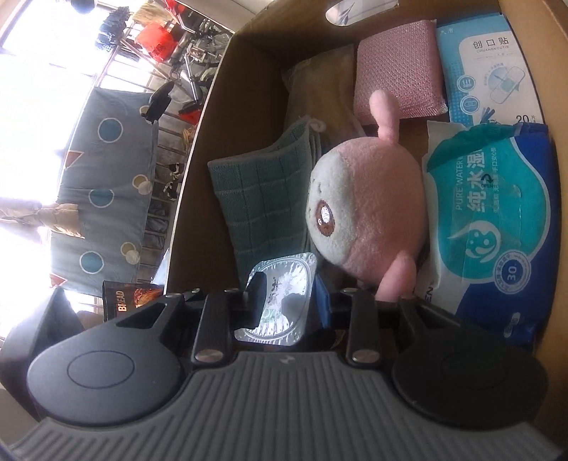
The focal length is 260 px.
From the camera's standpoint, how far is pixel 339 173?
0.16 metres

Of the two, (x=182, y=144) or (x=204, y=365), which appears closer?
(x=204, y=365)

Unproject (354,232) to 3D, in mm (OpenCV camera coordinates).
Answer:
(39, 9, 151)

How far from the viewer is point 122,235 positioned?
2059 millimetres

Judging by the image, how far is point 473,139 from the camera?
5.50 inches

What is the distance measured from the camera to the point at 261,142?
0.28 meters

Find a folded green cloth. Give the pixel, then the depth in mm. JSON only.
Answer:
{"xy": [262, 198], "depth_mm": 255}

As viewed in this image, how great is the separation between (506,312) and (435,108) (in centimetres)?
15.6

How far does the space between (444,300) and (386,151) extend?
9.6 cm

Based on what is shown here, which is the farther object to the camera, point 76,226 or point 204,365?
point 76,226

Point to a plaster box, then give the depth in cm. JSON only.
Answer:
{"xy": [489, 71], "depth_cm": 14.2}

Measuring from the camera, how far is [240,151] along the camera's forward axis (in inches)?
10.56

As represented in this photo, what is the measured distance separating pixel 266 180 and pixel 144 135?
227.1cm

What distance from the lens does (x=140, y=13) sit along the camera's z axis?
1.68 metres

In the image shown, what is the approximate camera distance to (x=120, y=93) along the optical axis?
1.84 meters

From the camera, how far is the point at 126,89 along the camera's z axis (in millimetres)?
1935

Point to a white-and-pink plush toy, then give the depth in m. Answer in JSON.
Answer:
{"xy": [369, 212], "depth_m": 0.148}

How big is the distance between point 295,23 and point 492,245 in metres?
0.27

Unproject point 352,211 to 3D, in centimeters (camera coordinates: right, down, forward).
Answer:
(3.8, -0.3, 15.2)

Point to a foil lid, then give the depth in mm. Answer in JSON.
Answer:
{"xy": [284, 294], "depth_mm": 126}
